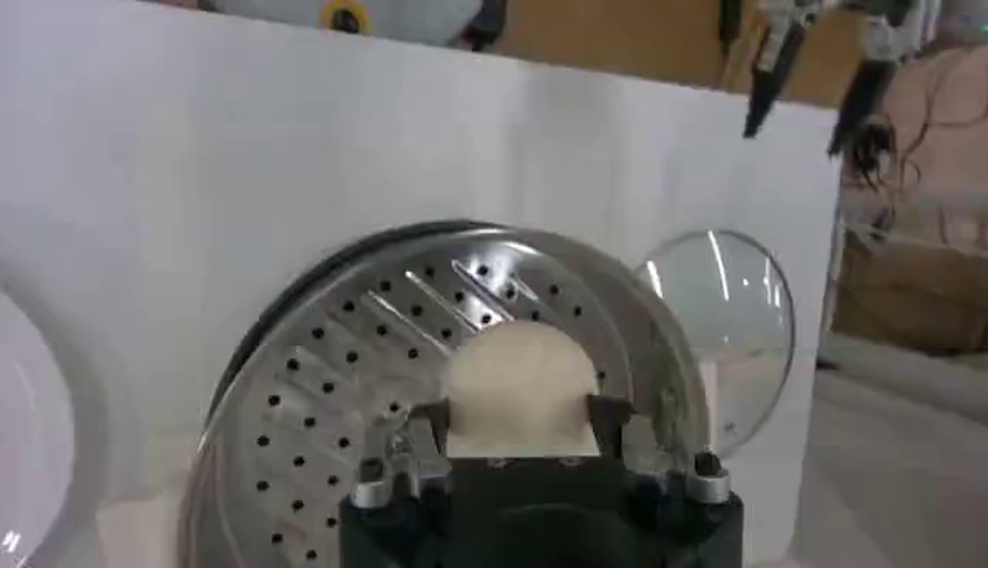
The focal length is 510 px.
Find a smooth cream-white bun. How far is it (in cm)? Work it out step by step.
Position in the image: (519, 388)
Edge pixels: (442, 389), (599, 389)
Apparent size = 599 - 442 = 157 px
Real size: about 6.5 cm
Depth = focal length * real size / apparent size = 510 * 6.5 / 157 = 21.1 cm
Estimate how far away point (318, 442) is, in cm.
30.3
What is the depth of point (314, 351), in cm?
29.1
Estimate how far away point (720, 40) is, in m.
1.419
